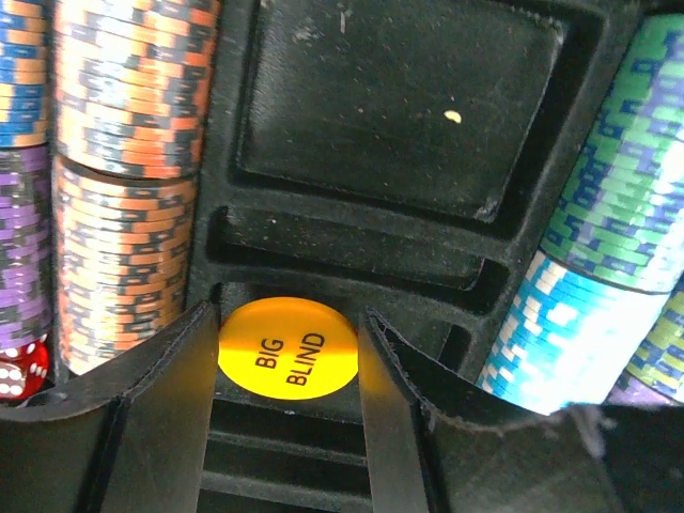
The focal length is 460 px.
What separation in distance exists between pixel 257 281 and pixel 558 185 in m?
0.101

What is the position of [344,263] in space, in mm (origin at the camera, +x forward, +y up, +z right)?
(171, -3, 1)

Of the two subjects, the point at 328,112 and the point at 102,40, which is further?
the point at 328,112

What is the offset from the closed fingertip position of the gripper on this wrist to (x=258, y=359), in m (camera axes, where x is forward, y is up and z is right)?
(0.003, -0.015, -0.010)

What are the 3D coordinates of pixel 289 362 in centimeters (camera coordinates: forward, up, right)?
(15.3, -3.5, -1.8)

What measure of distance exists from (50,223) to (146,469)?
3.88 inches

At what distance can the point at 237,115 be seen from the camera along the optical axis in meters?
0.135

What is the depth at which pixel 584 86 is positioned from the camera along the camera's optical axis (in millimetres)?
135

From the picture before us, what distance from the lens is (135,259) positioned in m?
0.128

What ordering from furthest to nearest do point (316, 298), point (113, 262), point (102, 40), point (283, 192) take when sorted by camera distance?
point (316, 298)
point (283, 192)
point (113, 262)
point (102, 40)

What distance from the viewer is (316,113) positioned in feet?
0.490

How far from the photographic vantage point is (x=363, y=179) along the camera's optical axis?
0.159 metres

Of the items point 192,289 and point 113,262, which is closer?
point 113,262

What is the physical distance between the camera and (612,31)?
0.129 metres

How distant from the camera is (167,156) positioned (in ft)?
0.395

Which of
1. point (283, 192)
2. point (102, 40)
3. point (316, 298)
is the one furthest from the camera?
point (316, 298)

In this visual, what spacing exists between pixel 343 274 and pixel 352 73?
67mm

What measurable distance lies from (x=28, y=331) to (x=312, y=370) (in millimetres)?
96

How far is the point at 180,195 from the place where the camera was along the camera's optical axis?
0.425 feet

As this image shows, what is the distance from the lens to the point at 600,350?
0.477 feet

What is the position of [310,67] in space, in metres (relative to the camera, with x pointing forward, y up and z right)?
(0.144, 0.059, -0.010)

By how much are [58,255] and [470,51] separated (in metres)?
0.140

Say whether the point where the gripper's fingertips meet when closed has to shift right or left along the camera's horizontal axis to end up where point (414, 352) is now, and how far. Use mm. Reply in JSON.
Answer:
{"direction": "right", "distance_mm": 33}

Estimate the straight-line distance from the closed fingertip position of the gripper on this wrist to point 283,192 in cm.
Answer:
3.9

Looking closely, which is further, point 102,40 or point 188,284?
point 188,284

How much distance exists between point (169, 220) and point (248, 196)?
0.087 ft

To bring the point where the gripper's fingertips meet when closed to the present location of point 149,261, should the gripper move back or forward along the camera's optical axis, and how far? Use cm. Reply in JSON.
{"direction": "back", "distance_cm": 1.8}
